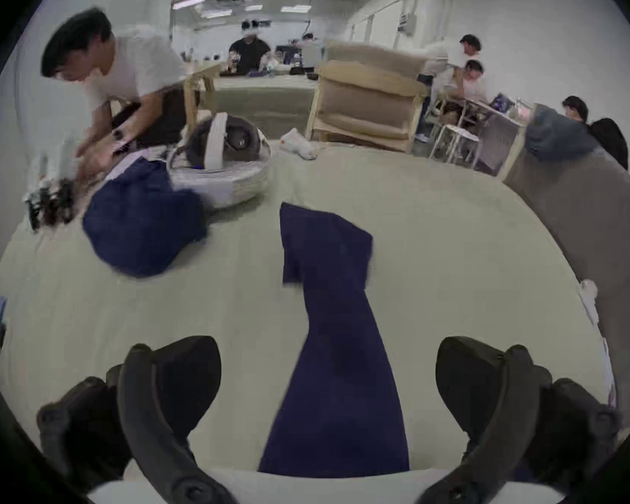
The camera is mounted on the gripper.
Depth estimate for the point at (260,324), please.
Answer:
It's roughly 211 millimetres from the lens.
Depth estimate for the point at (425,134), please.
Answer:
It's roughly 2151 millimetres from the lens.
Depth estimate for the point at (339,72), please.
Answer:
It's roughly 631 millimetres from the lens.
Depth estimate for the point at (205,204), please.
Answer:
It's roughly 281 millimetres from the lens.
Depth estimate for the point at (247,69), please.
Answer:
It's roughly 1859 millimetres from the lens.
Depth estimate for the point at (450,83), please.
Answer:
It's roughly 1528 millimetres from the lens.
